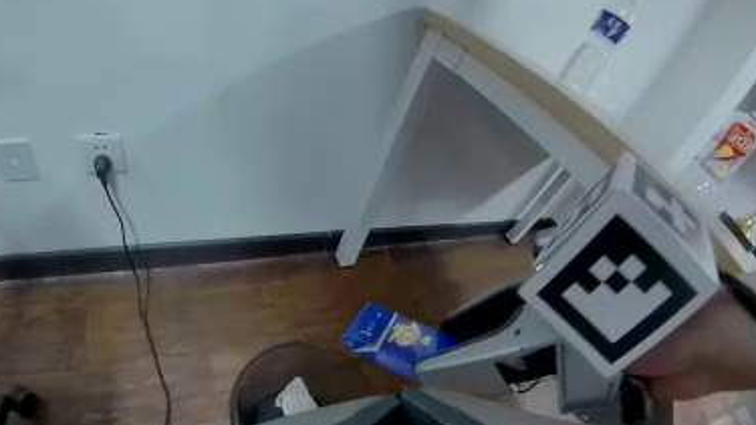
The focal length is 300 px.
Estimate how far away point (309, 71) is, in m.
0.514
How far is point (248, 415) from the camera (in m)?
0.577
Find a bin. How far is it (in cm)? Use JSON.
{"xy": [275, 383], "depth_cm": 64.1}
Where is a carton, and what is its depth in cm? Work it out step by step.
Location: (394, 333)
Endpoints: (385, 367), (410, 318)
Size in pixels = √((410 - 385)² + (367 - 318)²) = 55 px
Physical size ≈ 4.3 cm
Distance = focal length · physical size / size in pixels = 300 · 4.3 / 55 = 23.5 cm
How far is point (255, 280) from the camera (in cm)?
79.8
